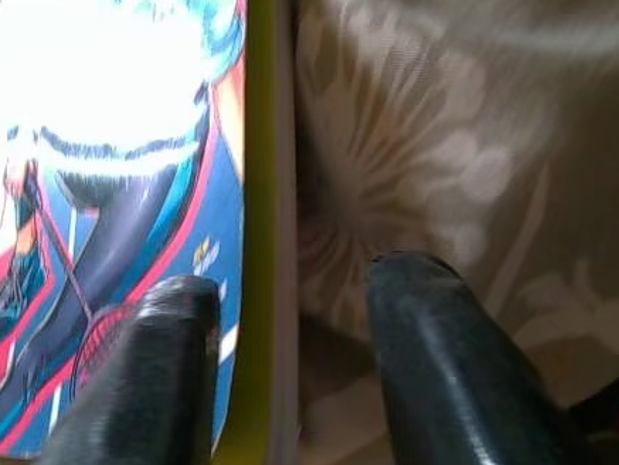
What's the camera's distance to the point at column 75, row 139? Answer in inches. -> Around 7.9in.
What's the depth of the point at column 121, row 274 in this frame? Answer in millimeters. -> About 175mm from the camera.
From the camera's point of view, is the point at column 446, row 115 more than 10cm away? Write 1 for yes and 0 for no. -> 1
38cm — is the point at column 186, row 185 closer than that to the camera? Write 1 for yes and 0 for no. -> 1
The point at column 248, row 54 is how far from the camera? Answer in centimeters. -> 15.7cm from the camera.
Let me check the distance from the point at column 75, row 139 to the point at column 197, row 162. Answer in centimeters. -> It's about 6.7cm.
